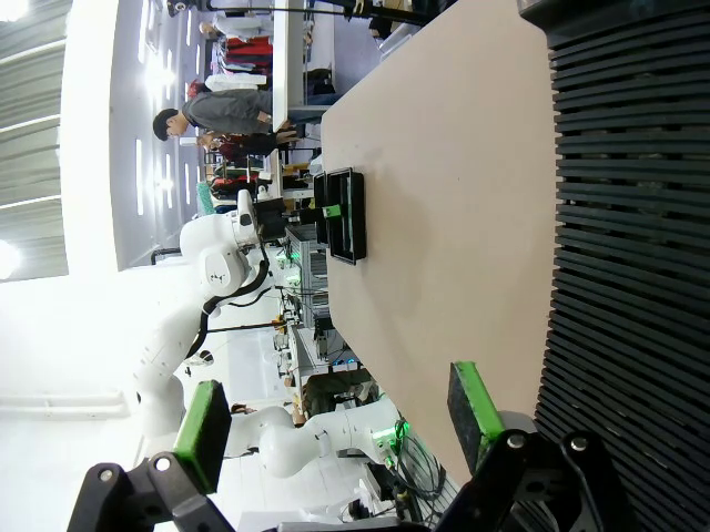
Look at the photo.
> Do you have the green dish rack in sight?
no
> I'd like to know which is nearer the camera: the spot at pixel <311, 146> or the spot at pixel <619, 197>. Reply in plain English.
The closer one is the spot at pixel <619, 197>.
